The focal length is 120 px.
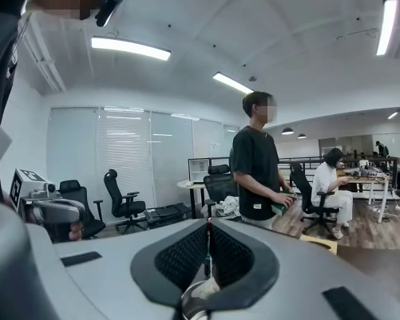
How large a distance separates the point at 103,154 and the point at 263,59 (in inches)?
174.53

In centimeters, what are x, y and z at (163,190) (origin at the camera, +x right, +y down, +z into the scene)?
(-86.6, 70.5, 275.0)

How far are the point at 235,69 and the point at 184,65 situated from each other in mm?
1386

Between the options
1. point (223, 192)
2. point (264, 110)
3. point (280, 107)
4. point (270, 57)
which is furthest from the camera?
point (280, 107)

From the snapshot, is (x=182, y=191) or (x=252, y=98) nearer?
(x=252, y=98)

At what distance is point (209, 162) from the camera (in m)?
2.17

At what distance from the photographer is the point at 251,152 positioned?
0.72 m

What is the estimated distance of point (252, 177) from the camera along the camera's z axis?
2.426 feet

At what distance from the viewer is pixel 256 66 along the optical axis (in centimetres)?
271.8

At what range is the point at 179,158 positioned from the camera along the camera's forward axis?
9.871 feet

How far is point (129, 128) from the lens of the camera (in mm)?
2396

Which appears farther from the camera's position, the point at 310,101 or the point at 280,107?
the point at 280,107

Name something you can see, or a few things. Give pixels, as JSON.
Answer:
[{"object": "tea bag", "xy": [206, 285]}]

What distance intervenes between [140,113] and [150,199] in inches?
76.41

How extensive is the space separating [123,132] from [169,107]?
1246 mm

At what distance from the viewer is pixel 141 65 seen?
2401mm

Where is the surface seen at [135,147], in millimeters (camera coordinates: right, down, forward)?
(-1388, -274, 2456)

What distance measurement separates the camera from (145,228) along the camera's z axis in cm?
194.4
